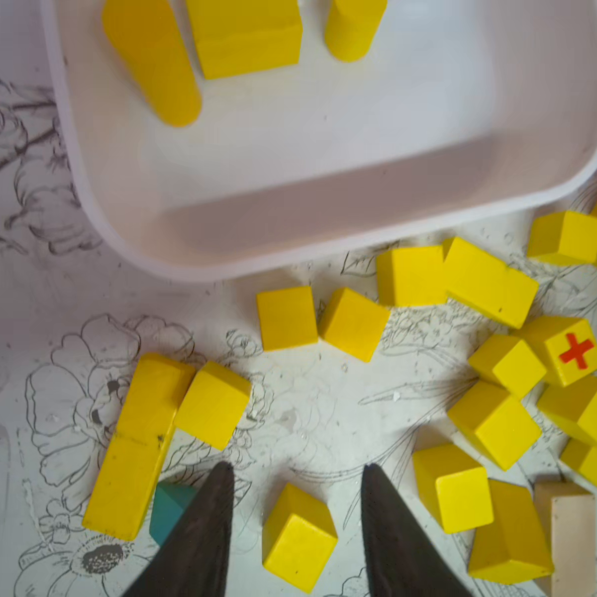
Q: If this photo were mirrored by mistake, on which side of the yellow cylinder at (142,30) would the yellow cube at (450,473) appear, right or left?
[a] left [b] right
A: a
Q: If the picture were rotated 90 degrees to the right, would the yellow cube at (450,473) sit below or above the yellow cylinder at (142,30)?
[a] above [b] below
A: b
